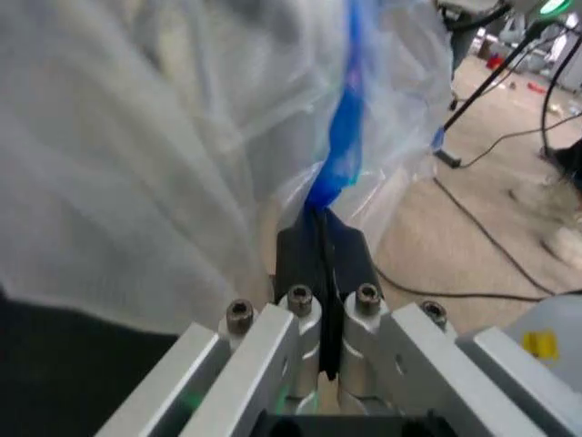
Out of the spot at (x=436, y=176) and the spot at (x=567, y=324), closest to the camera is the spot at (x=567, y=324).
The estimated depth of the spot at (x=417, y=192) from the camera is 101.4 centimetres.
Comparing the spot at (x=493, y=279) and the spot at (x=507, y=197), the more distant object is the spot at (x=507, y=197).
The distance from the camera to the spot at (x=514, y=261) comes out to 87.2 centimetres.
From the viewpoint of this photo, the spot at (x=510, y=198) is 118.2 centimetres away.
The direct distance between the spot at (x=436, y=176) and the spot at (x=493, y=279) works out to 44.2 centimetres.
The Euclidean distance from the spot at (x=510, y=198) to the spot at (x=417, y=192) measures 47.9 centimetres.
